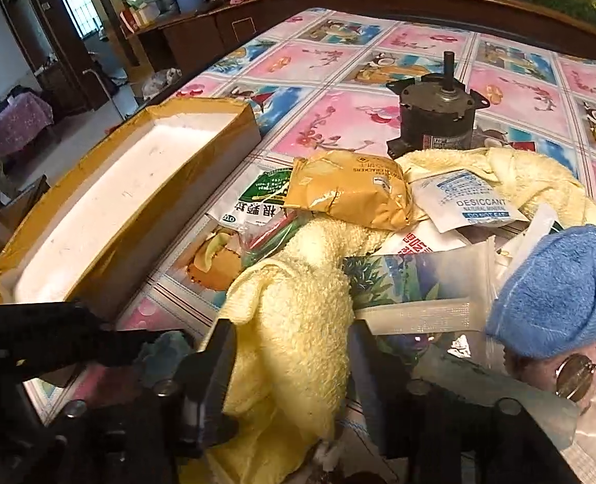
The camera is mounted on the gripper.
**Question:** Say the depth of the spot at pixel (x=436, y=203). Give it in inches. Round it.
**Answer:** Maybe 7 inches.

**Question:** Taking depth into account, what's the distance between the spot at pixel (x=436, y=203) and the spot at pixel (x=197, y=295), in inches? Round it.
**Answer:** 6 inches or so.

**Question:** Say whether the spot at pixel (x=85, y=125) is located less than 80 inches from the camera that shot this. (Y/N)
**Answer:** N

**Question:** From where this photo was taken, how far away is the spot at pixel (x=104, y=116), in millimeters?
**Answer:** 2623 millimeters.

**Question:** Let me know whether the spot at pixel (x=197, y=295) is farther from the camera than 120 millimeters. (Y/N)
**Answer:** Y

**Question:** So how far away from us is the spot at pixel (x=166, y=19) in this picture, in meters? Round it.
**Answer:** About 1.35 meters from the camera.

